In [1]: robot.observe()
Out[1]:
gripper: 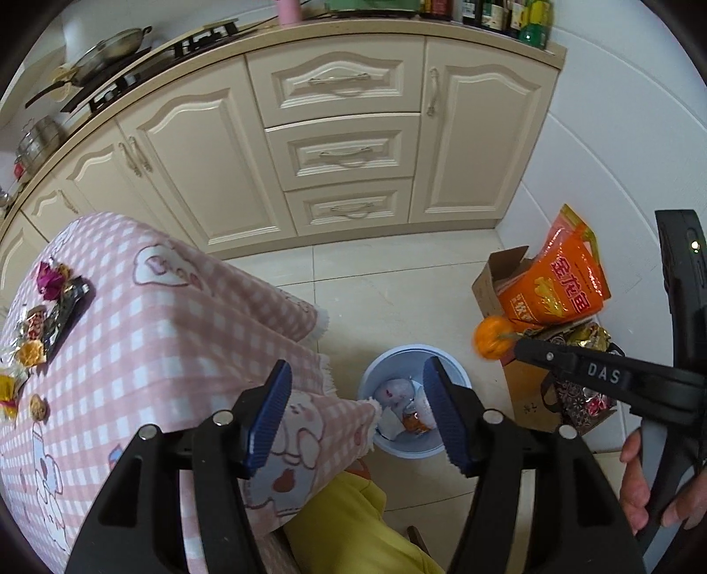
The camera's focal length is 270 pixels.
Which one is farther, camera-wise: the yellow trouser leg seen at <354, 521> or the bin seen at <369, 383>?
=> the bin
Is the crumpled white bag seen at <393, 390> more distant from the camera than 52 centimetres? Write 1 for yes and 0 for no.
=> 1
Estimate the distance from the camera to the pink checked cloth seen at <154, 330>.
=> 12.6 centimetres
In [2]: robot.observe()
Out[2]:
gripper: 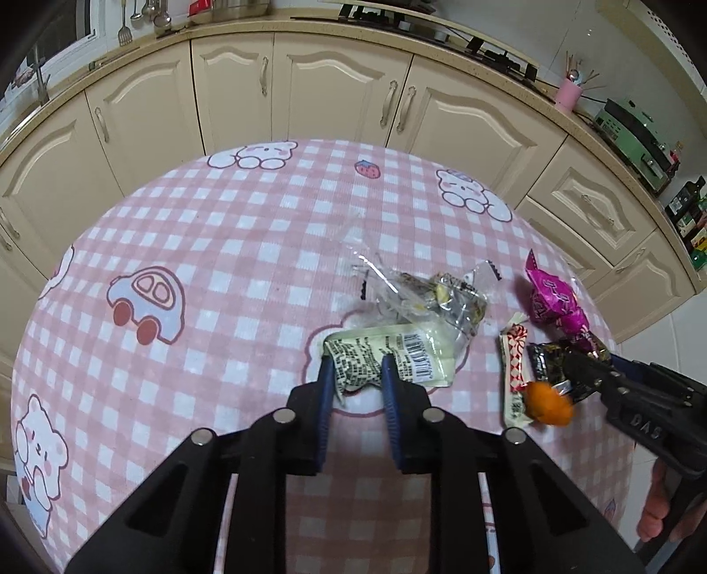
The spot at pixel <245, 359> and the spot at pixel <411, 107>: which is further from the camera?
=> the spot at pixel <411, 107>
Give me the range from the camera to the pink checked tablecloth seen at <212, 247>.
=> 15.4 centimetres
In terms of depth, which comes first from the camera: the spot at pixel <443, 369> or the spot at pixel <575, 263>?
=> the spot at pixel <443, 369>
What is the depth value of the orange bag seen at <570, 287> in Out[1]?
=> 57.0 centimetres
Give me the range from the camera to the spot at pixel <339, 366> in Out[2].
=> 12.7 centimetres
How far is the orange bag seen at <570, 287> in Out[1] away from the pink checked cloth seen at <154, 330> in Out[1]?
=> 82.9 centimetres
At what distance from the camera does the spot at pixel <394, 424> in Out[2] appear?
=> 8.3 centimetres
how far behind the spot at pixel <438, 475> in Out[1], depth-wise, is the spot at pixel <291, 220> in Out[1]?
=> 24.6 centimetres
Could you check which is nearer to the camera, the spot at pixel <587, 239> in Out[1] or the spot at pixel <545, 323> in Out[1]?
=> the spot at pixel <587, 239> in Out[1]
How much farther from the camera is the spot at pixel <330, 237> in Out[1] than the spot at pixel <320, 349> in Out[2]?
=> 87.1 centimetres
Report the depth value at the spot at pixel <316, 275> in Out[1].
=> 98.6 centimetres
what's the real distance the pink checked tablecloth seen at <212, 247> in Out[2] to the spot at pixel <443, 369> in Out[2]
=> 15.6 centimetres
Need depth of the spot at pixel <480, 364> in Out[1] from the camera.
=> 80.3 centimetres
